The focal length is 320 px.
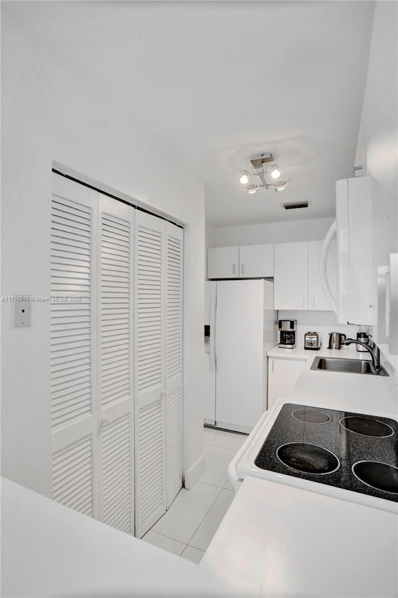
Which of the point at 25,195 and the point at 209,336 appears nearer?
the point at 25,195

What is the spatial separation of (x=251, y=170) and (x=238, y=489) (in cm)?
215

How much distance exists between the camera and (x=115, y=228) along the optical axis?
5.81ft

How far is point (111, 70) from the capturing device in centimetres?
143

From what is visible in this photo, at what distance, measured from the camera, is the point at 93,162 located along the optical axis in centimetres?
154

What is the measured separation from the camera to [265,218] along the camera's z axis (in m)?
3.96

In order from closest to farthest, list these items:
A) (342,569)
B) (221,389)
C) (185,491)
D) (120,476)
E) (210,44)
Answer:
(342,569), (210,44), (120,476), (185,491), (221,389)

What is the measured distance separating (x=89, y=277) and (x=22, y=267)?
16.3 inches

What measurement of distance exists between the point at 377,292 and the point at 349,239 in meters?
0.77

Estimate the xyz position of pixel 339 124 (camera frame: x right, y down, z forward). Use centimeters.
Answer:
(80, -100, 185)

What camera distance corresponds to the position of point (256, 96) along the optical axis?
63.6 inches

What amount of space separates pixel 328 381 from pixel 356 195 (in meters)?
1.45

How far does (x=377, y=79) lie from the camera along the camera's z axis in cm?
97

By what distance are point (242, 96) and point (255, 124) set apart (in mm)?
276

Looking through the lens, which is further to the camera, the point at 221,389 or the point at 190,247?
the point at 221,389

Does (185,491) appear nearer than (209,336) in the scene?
Yes

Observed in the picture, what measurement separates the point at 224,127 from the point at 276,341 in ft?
9.20

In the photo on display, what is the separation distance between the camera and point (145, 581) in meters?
0.56

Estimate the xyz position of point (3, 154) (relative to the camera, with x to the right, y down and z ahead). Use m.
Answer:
(-0.68, -0.50, 1.13)

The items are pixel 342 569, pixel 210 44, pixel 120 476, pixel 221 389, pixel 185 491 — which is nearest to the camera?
pixel 342 569

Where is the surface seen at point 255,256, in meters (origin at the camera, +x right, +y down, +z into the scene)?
(0.68, -0.51, 3.91)

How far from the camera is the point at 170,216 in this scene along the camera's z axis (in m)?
2.22

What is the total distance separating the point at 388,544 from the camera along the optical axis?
0.75 meters
